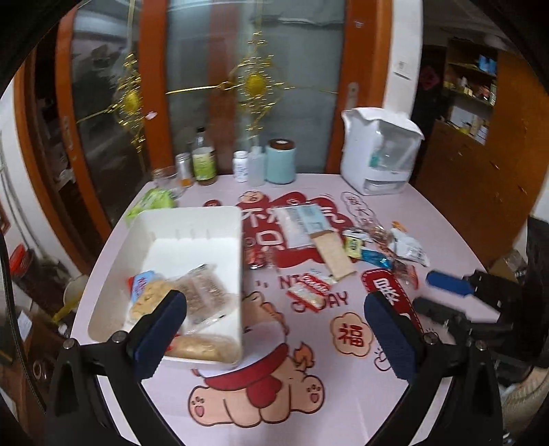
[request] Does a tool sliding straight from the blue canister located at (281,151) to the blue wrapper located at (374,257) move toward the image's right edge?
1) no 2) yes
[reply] 2)
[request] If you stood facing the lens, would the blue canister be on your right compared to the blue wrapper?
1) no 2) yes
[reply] 2)
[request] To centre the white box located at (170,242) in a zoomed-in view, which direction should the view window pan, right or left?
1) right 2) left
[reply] 2)
